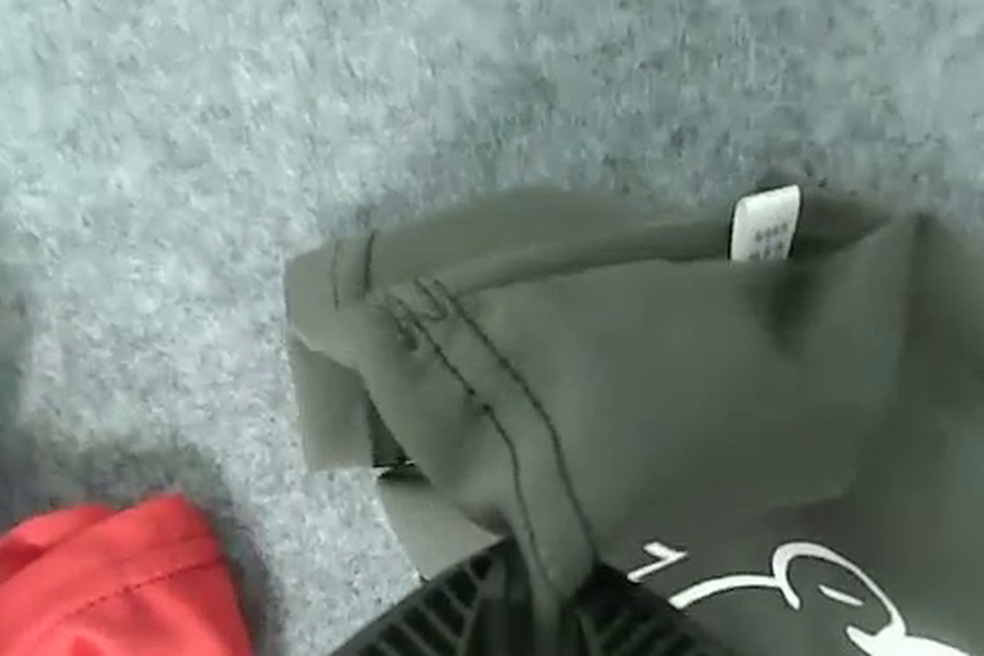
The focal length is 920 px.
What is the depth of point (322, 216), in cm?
20.5
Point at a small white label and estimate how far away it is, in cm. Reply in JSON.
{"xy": [765, 220], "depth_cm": 17.3}
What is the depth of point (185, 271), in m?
0.207
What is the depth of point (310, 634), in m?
0.219
